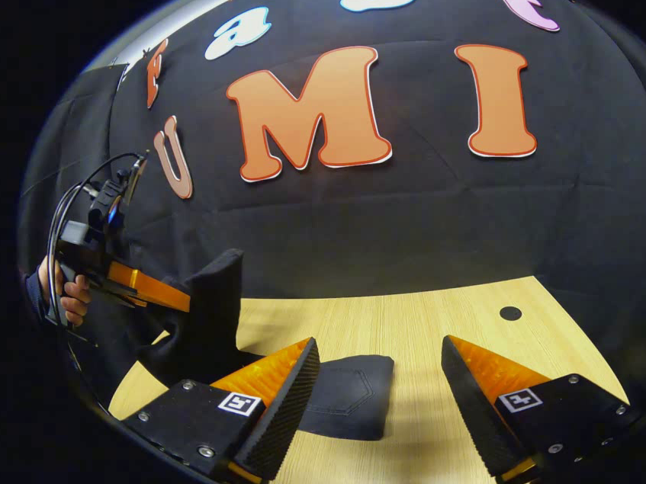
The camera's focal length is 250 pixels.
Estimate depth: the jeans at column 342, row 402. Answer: around 306 mm
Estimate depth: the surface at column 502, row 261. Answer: around 481 mm
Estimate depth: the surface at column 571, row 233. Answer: around 372 mm
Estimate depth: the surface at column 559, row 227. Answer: around 381 mm
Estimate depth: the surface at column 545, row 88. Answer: around 234 mm
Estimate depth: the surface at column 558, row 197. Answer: around 347 mm
